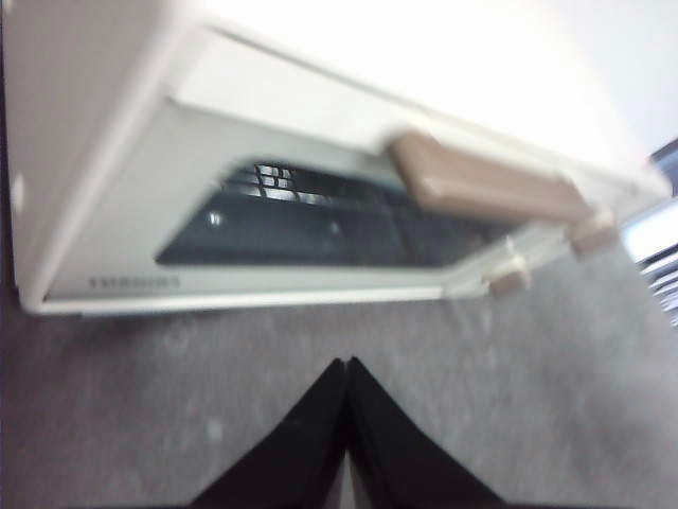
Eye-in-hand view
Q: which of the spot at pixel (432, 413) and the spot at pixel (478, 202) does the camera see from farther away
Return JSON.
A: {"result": "spot at pixel (432, 413)"}
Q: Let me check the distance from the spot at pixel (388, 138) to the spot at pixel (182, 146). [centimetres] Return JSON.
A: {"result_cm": 6.8}
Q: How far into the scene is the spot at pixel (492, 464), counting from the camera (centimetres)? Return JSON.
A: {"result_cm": 40.5}
